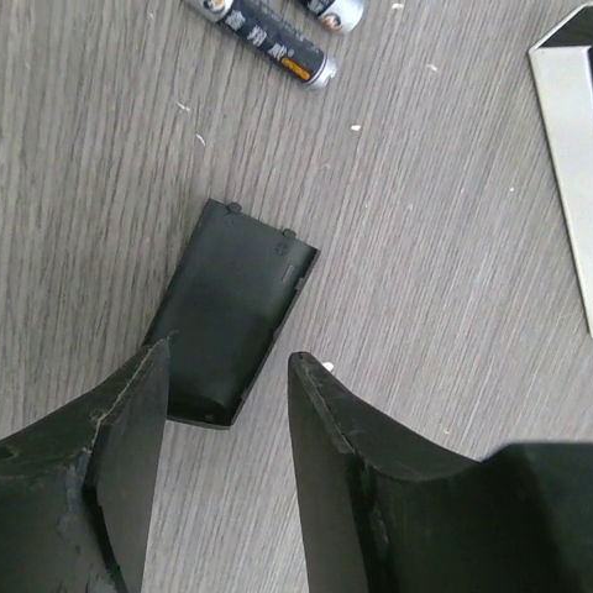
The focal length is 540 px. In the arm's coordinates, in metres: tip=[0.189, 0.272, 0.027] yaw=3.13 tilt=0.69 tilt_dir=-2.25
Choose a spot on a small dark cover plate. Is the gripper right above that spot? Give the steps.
Small dark cover plate: pixel (246, 262)
Spot straight below the gripper: (207, 341)
Offset right in the picture ~ 0.012 m
Offset up in the picture ~ 0.023 m
Picture right, in the arm's axes = (cos(yaw), sin(yaw)) = (cos(3.13), sin(3.13)) = (-1.000, 0.012)
Picture up, in the arm's axes = (-sin(yaw), cos(yaw)) = (-0.012, -1.000)
Move = offset right * picture right + offset up * picture up = 0.012 * (-1.000, 0.012) + 0.023 * (-0.012, -1.000) = (-0.012, -0.023) m
New position = tip + move = (0.189, 0.272) + (-0.012, -0.023) = (0.177, 0.249) m
Length of the move = sqrt((-0.012)**2 + (-0.023)**2) = 0.026 m
Lined up (within 0.02 m)? 0.026 >= 0.02, so no
